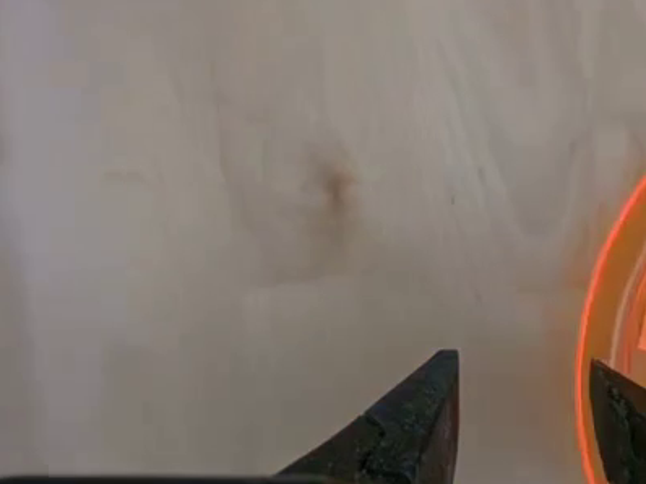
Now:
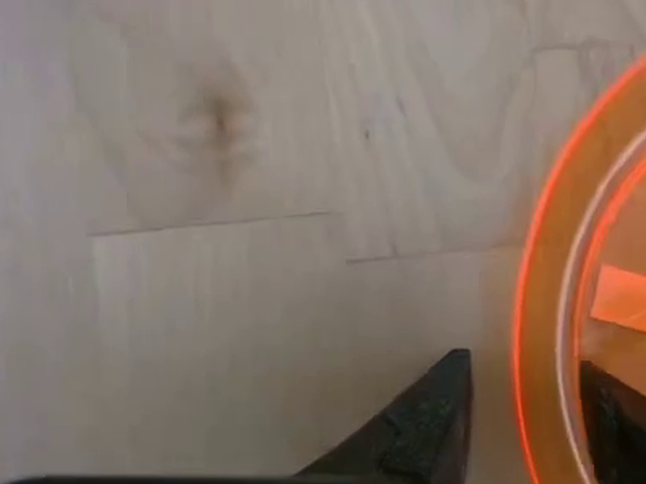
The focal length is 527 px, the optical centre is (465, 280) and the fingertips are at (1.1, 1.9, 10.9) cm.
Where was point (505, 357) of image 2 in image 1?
[569, 385]
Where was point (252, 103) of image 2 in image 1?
[361, 176]
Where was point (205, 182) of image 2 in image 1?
[325, 243]
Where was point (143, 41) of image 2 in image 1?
[273, 129]
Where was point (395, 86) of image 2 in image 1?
[475, 159]
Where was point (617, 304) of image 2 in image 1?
out of view
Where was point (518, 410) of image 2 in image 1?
[580, 430]
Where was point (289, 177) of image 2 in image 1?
[392, 238]
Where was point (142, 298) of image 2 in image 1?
[281, 335]
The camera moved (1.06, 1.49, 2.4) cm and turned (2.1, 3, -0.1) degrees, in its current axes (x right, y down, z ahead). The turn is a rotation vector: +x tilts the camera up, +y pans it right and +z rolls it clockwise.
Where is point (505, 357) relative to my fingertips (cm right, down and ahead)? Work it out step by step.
In image 1: (569, 385)
Lens distortion: small
With the camera's turn undone = (569, 385) rotated by (-2.1, -3, 0.1) degrees = (541, 404)
Shift in y = 404 - 357 = 47 px
Pixels from centre = 404 - 280 = 124 px
Depth = (focal length · move down - pixels from centre · move ahead) / shift = (527 · 1.49 - 124 · 2.4) / 47 = (785.23 - 297.6) / 47 = 487.63 / 47 = 10.4 cm
Right of the camera = (x - centre x) · depth / focal length = (505 - 465) · 10.4 / 527 = 0.8 cm
Down from the camera = (y - centre y) · depth / focal length = (357 - 280) · 10.4 / 527 = 1.5 cm
From the fingertips = (right, down, depth) - fingertips = (0.8, 1.5, 10.4) - (1.1, 1.9, 10.9) = (-0.3, -0.4, -0.5) cm
Is that point where the fingertips would close? yes
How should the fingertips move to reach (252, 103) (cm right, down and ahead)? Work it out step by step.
In image 1: (361, 176)
Lens distortion: small
With the camera's turn undone = (361, 176) rotated by (-2.1, -3, 0.1) degrees = (333, 195)
Shift in y = 195 - 103 = 92 px
Pixels from centre = 195 - 280 = -85 px
Depth = (focal length · move down - pixels from centre · move ahead) / shift = (527 · 1.49 - (-85) · 2.4) / 92 = (785.23 - (-204)) / 92 = 989.23 / 92 = 10.8 cm
Right of the camera = (x - centre x) · depth / focal length = (252 - 465) · 10.8 / 527 = -4.4 cm
Down from the camera = (y - centre y) · depth / focal length = (103 - 280) · 10.8 / 527 = -3.6 cm
From the fingertips = (right, down, depth) - fingertips = (-4.4, -3.6, 10.8) - (1.1, 1.9, 10.9) = (-5.5, -5.5, -0.1) cm
Is that point where the fingertips would close? no
